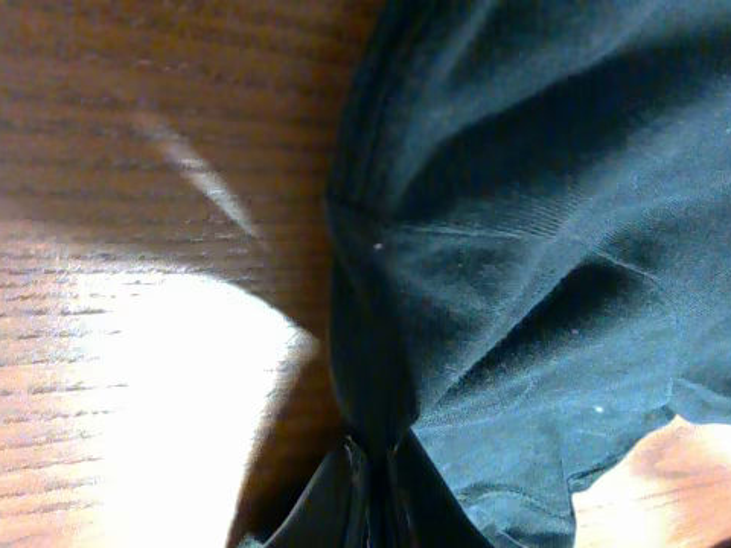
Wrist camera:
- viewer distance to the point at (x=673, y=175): 11 centimetres
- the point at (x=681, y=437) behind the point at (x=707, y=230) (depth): 8 centimetres
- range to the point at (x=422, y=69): 8 centimetres
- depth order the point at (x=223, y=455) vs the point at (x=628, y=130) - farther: The point at (x=223, y=455)
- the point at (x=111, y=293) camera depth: 9 centimetres
